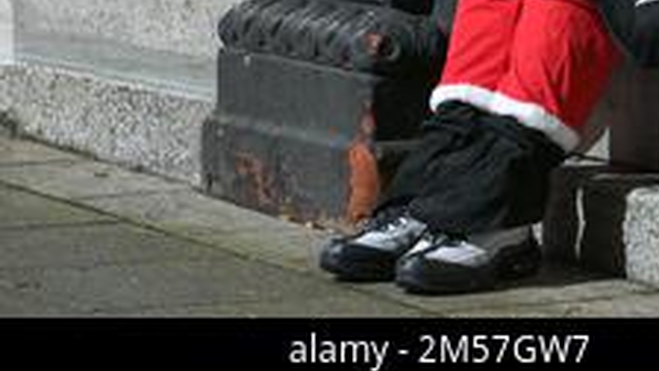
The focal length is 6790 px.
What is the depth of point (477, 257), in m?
11.500
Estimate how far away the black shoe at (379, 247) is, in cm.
1162.1
